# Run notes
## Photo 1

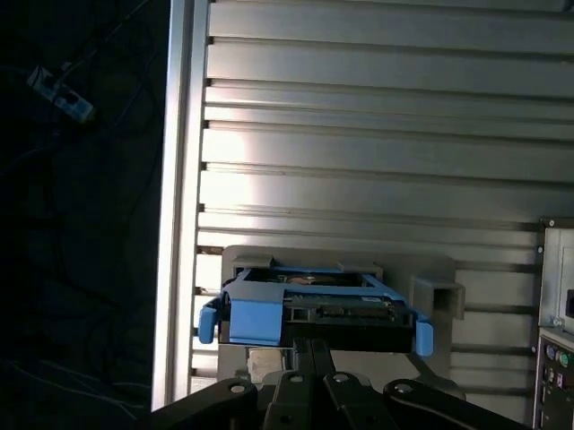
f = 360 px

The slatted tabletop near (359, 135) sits 0.33 m from the camera.
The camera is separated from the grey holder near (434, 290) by 0.32 m.
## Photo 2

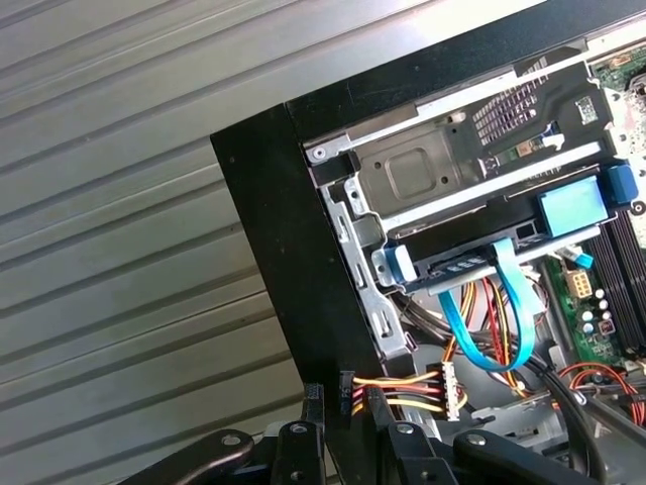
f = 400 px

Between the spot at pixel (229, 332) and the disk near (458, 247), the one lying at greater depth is the spot at pixel (229, 332).
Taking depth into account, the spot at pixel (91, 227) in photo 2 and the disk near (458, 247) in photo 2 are 0.32 m apart.
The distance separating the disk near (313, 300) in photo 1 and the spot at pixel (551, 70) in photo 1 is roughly 0.33 m.
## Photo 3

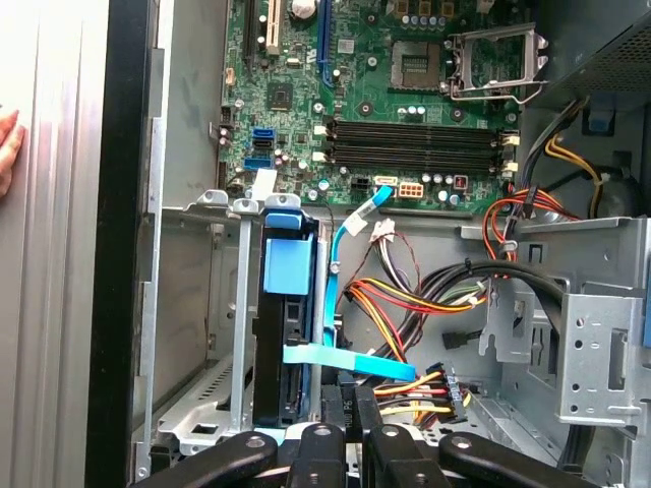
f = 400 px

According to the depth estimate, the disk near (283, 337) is 0.20 m from the camera.
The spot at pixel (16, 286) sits 0.36 m from the camera.
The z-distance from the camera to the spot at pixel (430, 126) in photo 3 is 0.32 m.
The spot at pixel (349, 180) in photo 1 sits 0.34 m from the camera.
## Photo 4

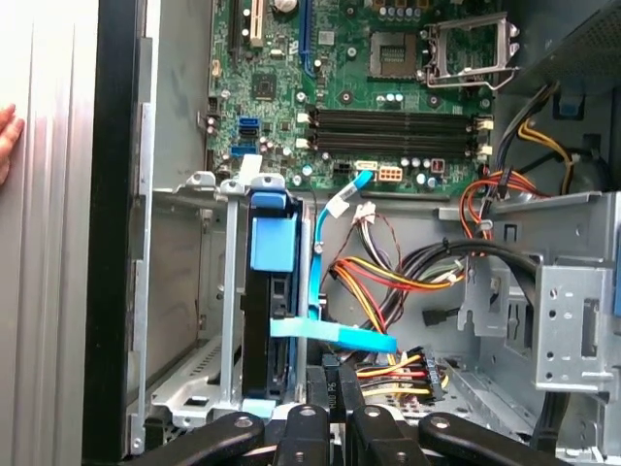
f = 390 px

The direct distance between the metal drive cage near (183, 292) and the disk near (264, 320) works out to 0.13 m.
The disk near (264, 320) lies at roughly 0.20 m from the camera.
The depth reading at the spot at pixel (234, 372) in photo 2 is 0.35 m.
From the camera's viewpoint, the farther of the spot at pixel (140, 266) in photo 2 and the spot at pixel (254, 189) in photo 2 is the spot at pixel (140, 266) in photo 2.
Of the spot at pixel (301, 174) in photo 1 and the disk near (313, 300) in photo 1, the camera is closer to the disk near (313, 300) in photo 1.
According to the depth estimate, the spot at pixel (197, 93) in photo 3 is 0.29 m from the camera.
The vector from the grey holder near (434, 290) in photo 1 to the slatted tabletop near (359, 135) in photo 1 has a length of 0.16 m.
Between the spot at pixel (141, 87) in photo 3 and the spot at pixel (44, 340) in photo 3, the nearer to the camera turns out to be the spot at pixel (141, 87) in photo 3.
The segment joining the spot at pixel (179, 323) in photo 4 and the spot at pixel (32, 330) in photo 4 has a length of 0.18 m.
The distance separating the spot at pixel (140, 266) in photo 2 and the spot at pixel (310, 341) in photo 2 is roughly 0.24 m.
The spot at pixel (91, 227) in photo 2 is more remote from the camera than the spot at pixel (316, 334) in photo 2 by 0.18 m.
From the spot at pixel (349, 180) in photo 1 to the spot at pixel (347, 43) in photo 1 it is 0.13 m.
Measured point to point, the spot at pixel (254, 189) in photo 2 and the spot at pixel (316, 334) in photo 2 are 0.07 m apart.
